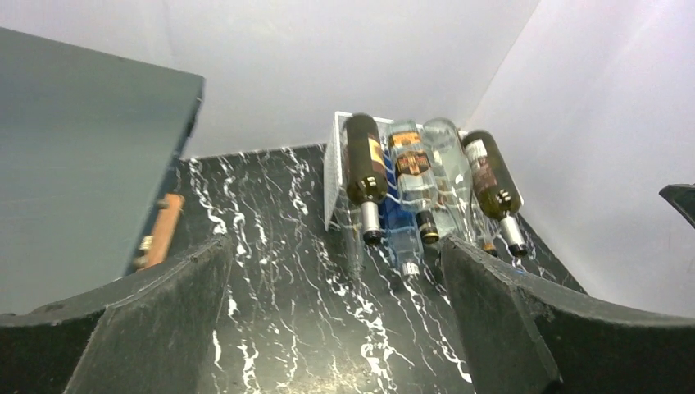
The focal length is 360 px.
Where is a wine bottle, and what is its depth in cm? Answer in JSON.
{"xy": [415, 182], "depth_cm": 62.1}
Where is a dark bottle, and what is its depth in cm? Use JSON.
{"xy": [368, 186], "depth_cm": 59.3}
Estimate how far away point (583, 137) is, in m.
0.754
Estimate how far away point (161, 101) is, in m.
0.411
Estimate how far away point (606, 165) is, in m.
0.719
